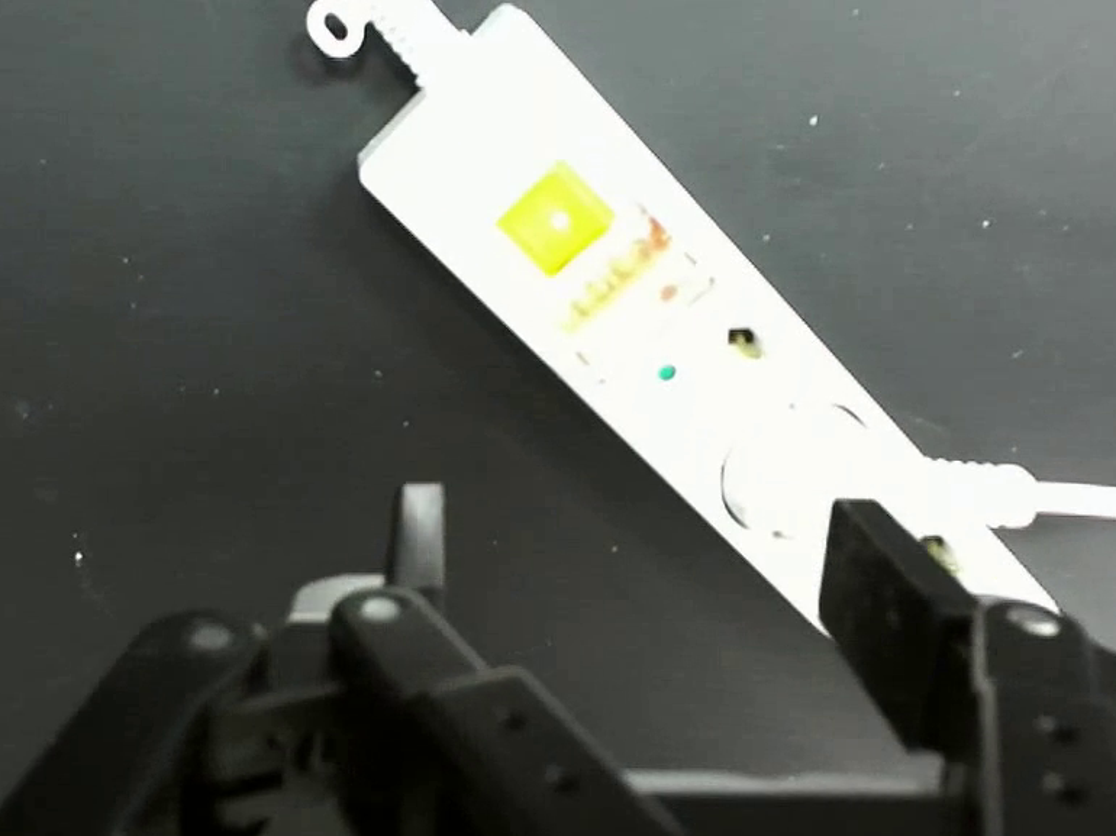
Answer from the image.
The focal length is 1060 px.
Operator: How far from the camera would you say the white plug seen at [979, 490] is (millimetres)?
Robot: It's about 265 mm away.
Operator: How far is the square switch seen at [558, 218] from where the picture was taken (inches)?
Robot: Estimated at 10.4 in.
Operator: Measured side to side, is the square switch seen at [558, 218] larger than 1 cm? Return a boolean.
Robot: True
